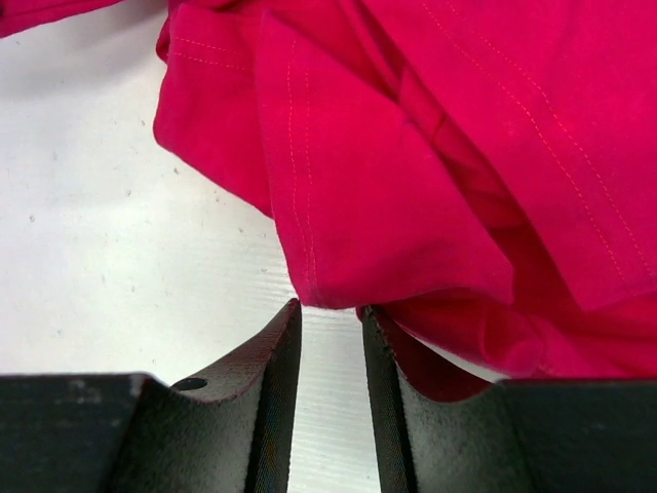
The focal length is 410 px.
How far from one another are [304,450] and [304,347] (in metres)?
0.057

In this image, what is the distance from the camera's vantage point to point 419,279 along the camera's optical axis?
13.1 cm

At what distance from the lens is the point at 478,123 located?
0.121 m

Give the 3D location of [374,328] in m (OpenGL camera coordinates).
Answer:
(0.012, -0.023, -0.125)

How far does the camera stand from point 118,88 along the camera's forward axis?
0.220 m

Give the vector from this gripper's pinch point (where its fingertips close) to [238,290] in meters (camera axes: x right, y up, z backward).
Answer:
(-0.050, -0.001, -0.061)

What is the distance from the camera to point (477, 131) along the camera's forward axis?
4.77 inches

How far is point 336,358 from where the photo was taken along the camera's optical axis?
0.642 ft

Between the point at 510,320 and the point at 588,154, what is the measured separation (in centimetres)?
5.8

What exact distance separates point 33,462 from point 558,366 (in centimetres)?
14.4

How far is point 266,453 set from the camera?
0.077 metres

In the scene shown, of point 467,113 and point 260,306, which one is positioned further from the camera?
point 260,306

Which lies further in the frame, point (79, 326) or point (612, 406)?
point (79, 326)

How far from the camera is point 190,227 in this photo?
0.215m

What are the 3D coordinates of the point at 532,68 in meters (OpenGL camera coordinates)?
(0.057, 0.054, -0.117)

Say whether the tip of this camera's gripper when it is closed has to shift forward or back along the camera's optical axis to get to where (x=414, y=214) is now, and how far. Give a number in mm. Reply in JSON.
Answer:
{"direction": "back", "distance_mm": 23}

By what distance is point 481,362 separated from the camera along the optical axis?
136 millimetres

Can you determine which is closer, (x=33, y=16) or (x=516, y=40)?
(x=516, y=40)

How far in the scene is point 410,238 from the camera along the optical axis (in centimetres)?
12.7

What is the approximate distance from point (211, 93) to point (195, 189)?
55 millimetres

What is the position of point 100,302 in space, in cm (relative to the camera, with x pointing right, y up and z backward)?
(-14.6, -3.1, -24.7)

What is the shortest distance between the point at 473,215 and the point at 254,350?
7.6cm

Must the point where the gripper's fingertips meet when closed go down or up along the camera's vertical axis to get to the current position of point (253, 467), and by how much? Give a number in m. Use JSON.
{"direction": "down", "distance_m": 0.018}

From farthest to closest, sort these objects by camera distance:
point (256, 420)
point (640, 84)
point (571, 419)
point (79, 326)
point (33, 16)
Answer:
1. point (79, 326)
2. point (33, 16)
3. point (640, 84)
4. point (256, 420)
5. point (571, 419)

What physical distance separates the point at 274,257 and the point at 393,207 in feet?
0.287

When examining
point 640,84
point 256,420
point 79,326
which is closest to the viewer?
point 256,420

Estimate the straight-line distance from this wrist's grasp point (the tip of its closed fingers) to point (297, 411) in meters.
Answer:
0.088
